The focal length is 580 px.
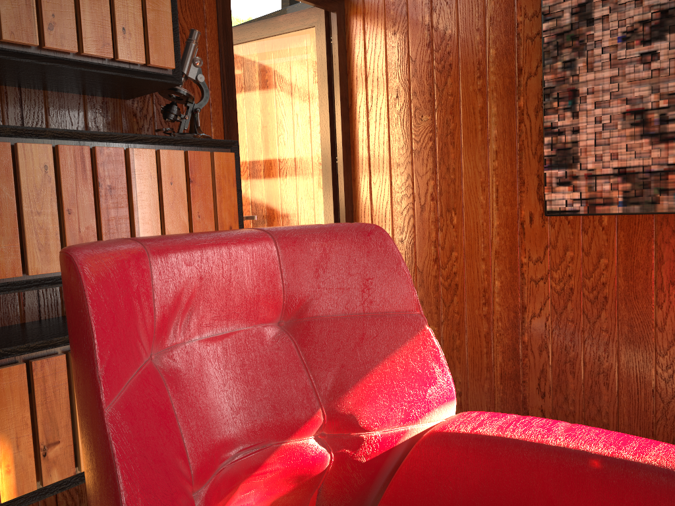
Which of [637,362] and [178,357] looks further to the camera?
[637,362]

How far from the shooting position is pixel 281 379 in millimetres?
932

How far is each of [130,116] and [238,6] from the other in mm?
25414

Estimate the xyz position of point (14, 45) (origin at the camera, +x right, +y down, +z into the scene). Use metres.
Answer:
(-0.76, -0.49, 1.37)

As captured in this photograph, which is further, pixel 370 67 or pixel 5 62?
pixel 370 67

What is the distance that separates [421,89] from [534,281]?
93cm

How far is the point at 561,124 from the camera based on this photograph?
81.1 inches

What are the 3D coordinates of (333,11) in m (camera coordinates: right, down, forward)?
(-0.02, -1.10, 2.66)

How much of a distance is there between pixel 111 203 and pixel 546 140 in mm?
1485

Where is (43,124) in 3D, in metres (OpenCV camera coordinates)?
(-0.86, -0.37, 1.70)

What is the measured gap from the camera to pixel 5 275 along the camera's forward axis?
1.34m

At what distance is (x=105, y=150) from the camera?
4.96 ft

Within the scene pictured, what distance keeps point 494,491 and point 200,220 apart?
1.19 metres

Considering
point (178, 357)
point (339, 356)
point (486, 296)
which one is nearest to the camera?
point (178, 357)

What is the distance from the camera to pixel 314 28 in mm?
2759

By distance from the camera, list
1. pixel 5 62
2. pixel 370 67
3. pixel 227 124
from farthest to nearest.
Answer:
pixel 370 67, pixel 227 124, pixel 5 62

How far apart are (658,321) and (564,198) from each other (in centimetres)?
52

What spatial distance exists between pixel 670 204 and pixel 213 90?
1.61 meters

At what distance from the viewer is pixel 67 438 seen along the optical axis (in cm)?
145

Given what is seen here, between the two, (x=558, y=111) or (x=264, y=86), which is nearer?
(x=558, y=111)

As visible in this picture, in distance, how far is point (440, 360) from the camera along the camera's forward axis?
0.97 metres

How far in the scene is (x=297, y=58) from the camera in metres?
2.82

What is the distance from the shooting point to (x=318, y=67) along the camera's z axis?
276 centimetres
